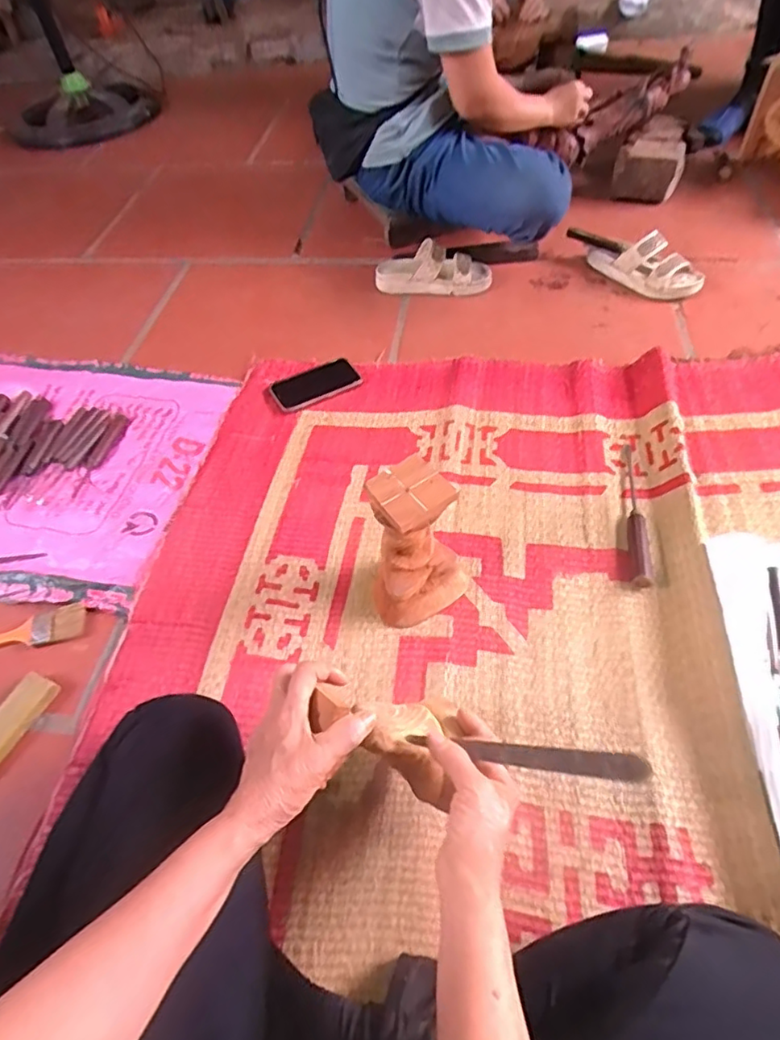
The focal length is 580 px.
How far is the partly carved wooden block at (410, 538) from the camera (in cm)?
68.9
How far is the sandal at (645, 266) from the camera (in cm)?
109.9
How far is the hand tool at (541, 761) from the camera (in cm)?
48.2
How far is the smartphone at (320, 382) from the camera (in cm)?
99.7
